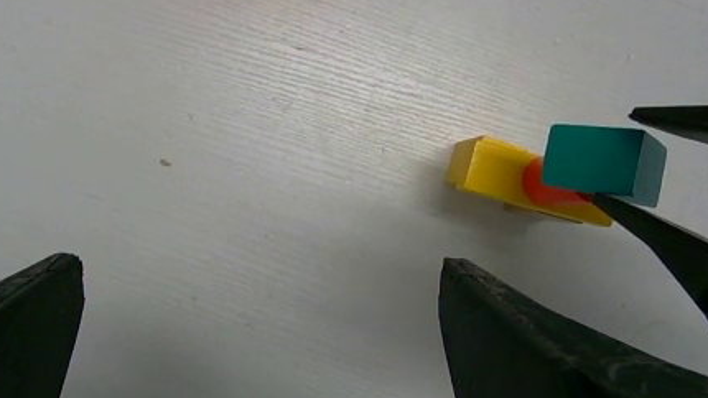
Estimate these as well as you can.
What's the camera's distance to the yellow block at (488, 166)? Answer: 12.2 inches or so.
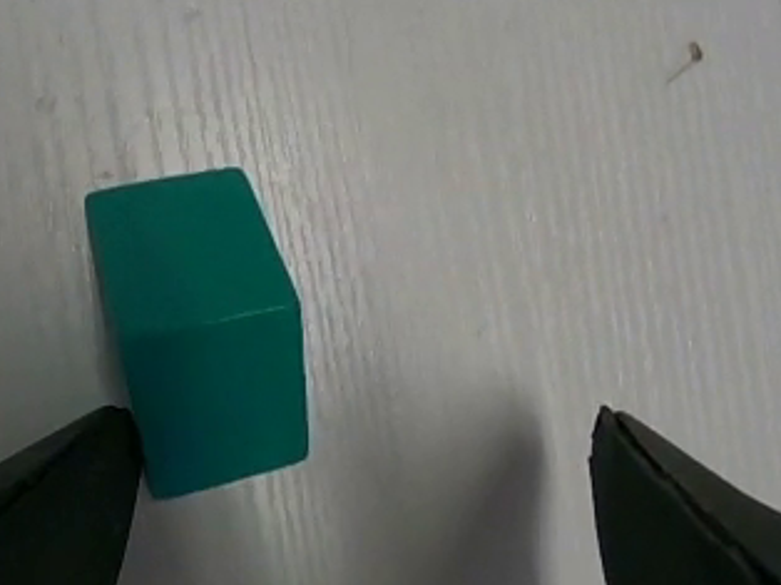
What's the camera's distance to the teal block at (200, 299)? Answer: 5.4 inches or so.
